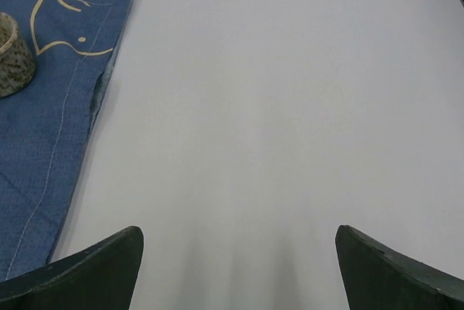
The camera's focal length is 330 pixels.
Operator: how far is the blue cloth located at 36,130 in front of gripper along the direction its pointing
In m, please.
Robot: 0.12 metres
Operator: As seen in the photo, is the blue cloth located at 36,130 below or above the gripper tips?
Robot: above
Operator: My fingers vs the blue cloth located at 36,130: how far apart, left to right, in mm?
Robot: 162 millimetres left
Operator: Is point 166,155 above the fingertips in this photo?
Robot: yes
